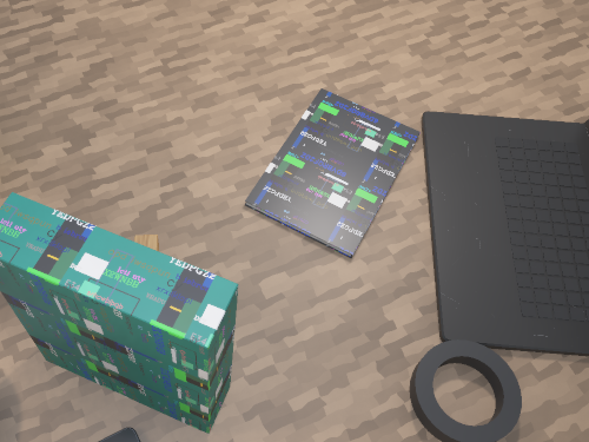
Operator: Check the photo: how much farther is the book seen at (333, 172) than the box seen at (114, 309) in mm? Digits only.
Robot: 397
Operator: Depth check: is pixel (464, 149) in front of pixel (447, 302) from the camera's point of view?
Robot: no
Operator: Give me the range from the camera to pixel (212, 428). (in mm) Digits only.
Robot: 692
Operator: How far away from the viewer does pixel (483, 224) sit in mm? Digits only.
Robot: 850
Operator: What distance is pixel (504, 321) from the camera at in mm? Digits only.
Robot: 783
